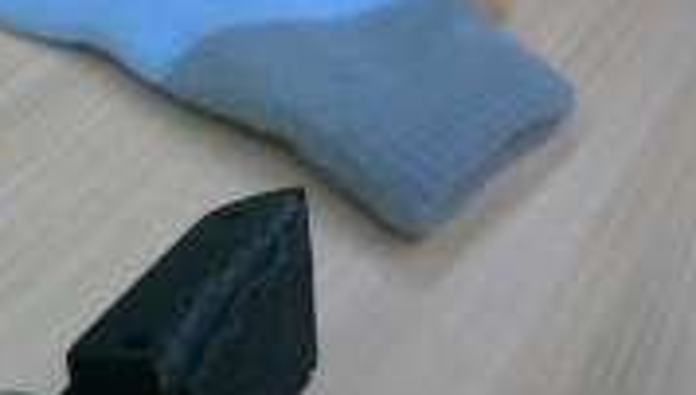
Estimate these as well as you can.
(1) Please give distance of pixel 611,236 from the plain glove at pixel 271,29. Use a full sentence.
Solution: The straight-line distance between pixel 611,236 and the plain glove at pixel 271,29 is 87 mm.
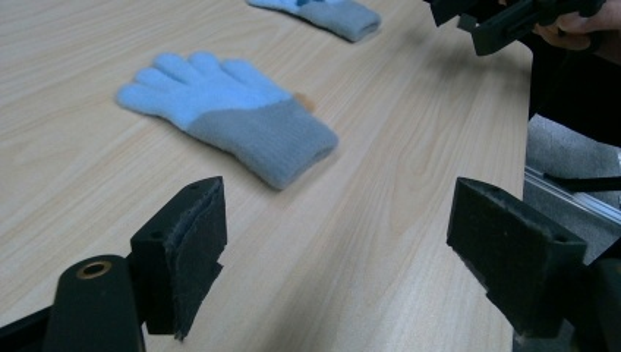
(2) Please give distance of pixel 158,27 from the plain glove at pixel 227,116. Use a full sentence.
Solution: The straight-line distance between pixel 158,27 and the plain glove at pixel 227,116 is 132 mm.
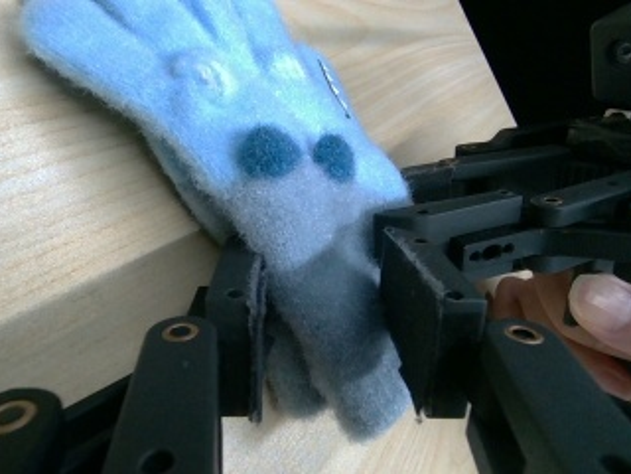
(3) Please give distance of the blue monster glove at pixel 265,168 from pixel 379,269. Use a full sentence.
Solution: The straight-line distance between the blue monster glove at pixel 265,168 and pixel 379,269 is 37 mm.
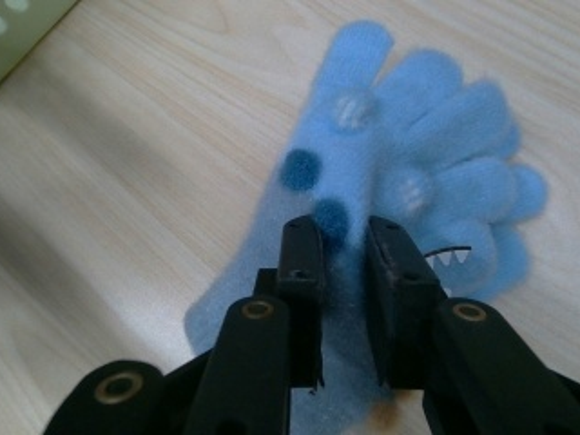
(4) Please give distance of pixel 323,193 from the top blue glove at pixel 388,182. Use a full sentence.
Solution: The straight-line distance between pixel 323,193 and the top blue glove at pixel 388,182 is 17 mm.
